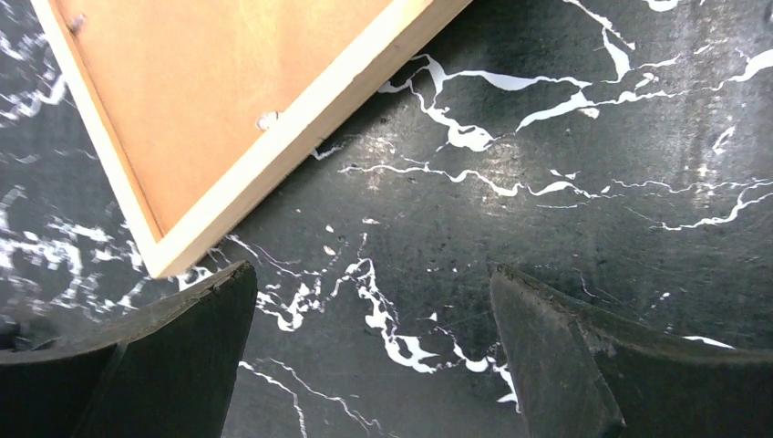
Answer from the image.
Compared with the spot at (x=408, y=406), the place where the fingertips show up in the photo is higher.
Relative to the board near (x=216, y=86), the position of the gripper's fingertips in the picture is lower.
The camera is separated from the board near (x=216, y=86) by 237mm.
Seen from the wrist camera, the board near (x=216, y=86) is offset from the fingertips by 96mm to the left.
